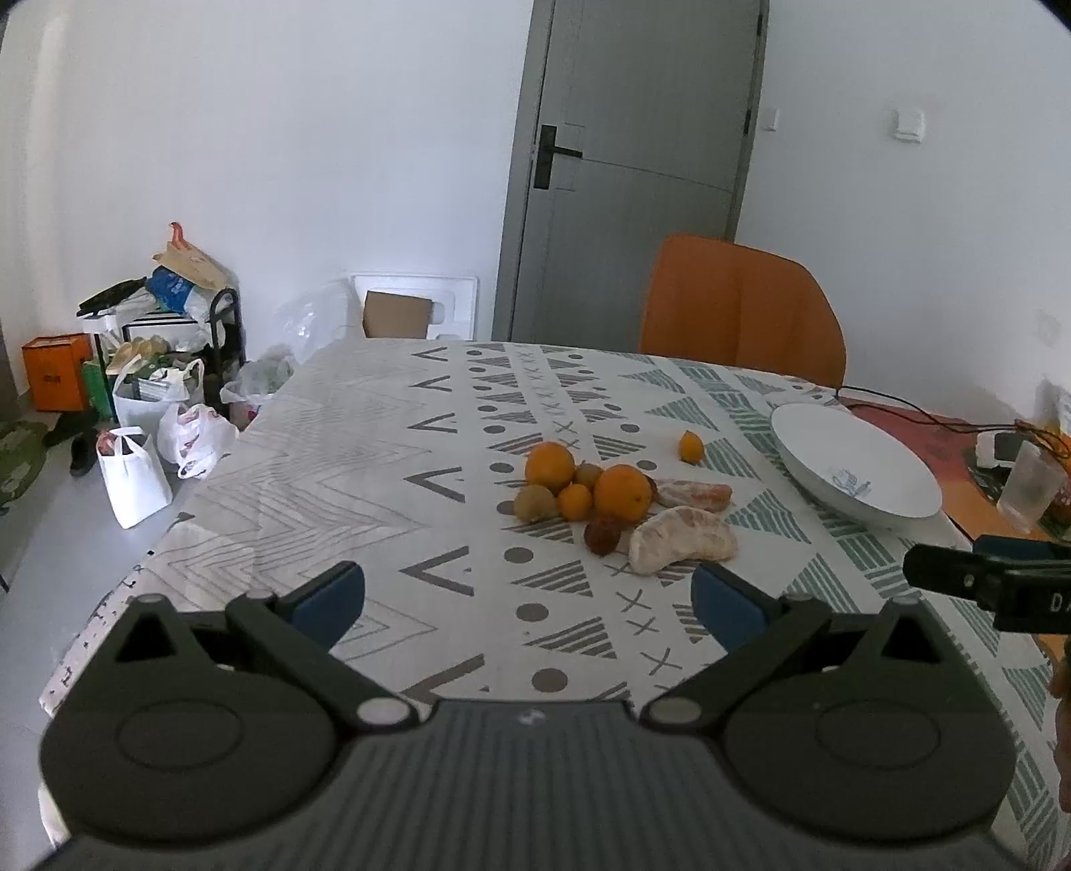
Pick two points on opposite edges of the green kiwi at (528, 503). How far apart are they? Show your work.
Real span ~ 2.9 cm
Edges: (513, 507), (555, 498)
Apparent span = sqrt((555 - 513)**2 + (507 - 498)**2) = 43 px
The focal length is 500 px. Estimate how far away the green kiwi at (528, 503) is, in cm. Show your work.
Depth = focal length * real span / apparent span = 500 * 2.9 / 43 = 33.7 cm
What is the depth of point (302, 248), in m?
1.580
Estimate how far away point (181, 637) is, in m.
0.065
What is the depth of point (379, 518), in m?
0.322
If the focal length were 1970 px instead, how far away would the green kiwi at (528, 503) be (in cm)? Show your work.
Depth = focal length * real span / apparent span = 1970 * 2.9 / 43 = 132.9 cm
